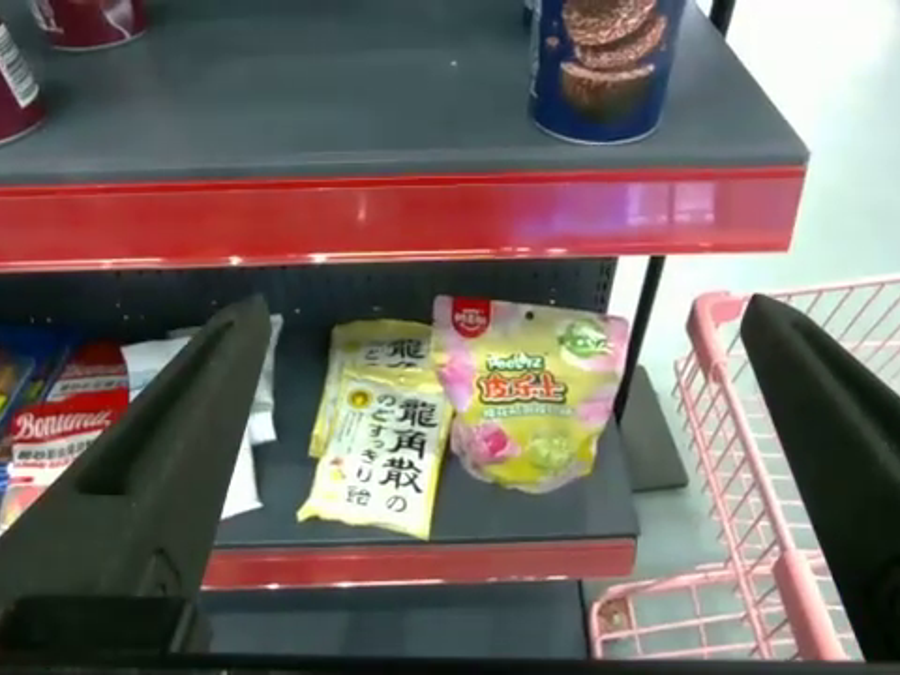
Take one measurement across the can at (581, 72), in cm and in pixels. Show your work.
Actual size ~ 6.0 cm
Edge pixels: (533, 72), (670, 72)
Size in the image = 670 - 533 = 137 px
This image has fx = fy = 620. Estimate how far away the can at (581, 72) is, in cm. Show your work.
Depth = focal length * actual size / size in the image = 620 * 6.0 / 137 = 27.2 cm
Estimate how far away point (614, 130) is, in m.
0.284
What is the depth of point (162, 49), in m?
0.393
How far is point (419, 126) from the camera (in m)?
0.306
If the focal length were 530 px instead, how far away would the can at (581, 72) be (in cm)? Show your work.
Depth = focal length * actual size / size in the image = 530 * 6.0 / 137 = 23.2 cm
